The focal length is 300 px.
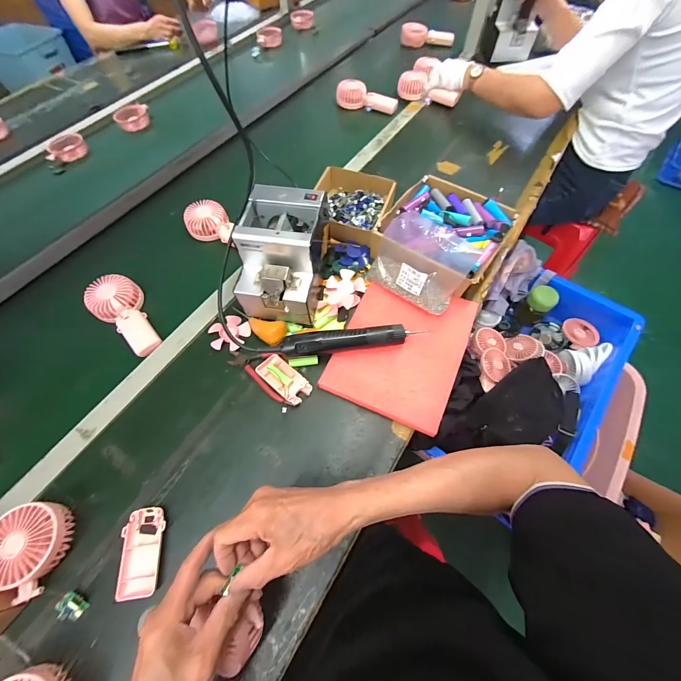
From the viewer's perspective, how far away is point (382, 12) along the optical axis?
1495 mm

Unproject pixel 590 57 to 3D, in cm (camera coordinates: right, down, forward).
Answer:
(53.1, -60.3, 63.9)

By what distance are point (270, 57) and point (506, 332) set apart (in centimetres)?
123.8

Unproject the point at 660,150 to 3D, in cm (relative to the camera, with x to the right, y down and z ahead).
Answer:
(167.5, -99.4, 156.9)

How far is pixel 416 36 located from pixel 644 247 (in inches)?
69.88

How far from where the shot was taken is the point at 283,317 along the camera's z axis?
0.536 meters

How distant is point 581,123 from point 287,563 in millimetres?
1160

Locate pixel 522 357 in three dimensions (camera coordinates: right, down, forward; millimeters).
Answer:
(460, 44, 758)

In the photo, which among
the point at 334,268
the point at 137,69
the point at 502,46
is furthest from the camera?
the point at 137,69

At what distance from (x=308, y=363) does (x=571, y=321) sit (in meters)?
0.729

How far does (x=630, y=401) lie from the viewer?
2.299ft

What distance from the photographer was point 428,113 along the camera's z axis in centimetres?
84.2

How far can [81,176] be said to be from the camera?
2.775 ft

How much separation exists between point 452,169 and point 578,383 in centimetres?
59.0

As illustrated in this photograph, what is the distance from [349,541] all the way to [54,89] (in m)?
1.459

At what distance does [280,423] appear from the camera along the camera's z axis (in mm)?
465

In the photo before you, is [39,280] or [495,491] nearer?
[495,491]

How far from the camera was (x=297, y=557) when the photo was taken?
0.263 meters

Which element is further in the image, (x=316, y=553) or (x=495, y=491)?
(x=495, y=491)

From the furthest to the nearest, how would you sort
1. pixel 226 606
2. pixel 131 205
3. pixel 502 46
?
pixel 502 46, pixel 131 205, pixel 226 606

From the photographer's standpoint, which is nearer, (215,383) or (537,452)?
(537,452)

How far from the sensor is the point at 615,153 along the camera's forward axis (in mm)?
766

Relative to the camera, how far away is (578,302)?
2.580 ft
